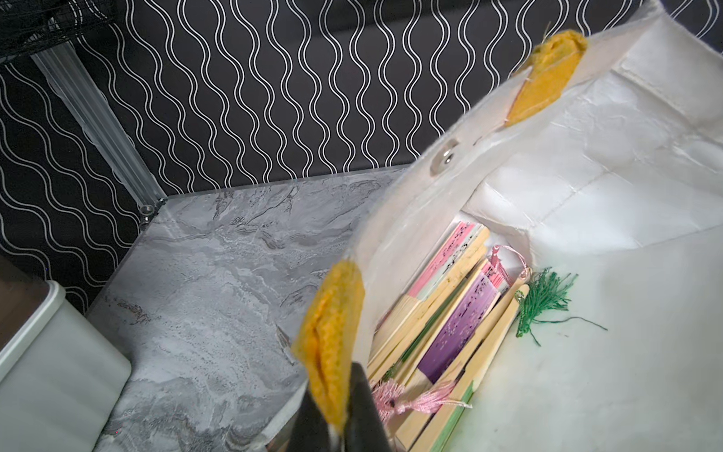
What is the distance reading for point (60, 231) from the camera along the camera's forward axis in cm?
41.5

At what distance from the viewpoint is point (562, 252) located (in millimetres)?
299

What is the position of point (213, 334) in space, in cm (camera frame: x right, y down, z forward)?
(-17.5, 11.8, 35.0)

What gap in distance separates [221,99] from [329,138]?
0.19 metres

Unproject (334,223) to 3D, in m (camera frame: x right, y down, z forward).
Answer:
(-0.043, -0.006, 0.455)

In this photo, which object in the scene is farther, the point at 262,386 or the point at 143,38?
the point at 143,38

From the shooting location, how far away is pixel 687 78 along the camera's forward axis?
16.6cm

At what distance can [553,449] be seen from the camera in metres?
0.23

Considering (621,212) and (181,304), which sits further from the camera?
(181,304)

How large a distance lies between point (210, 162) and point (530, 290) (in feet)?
1.77

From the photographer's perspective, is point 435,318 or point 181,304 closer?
point 435,318

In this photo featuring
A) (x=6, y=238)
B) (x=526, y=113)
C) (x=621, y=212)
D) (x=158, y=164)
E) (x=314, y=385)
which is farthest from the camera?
(x=158, y=164)

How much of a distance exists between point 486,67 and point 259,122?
1.245ft

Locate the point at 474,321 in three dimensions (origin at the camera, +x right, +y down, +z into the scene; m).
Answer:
(0.103, 0.081, 0.290)

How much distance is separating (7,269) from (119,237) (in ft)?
1.09

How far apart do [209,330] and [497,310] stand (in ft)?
1.04

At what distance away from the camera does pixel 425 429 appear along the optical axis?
0.24 meters

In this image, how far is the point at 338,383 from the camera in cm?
7.0

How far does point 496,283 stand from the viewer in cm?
30.6

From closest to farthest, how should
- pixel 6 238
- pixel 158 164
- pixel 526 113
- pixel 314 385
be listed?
pixel 314 385
pixel 526 113
pixel 6 238
pixel 158 164

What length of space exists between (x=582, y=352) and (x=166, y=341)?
1.373 ft

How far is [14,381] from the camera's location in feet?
0.69

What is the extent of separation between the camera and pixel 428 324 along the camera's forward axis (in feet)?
0.92
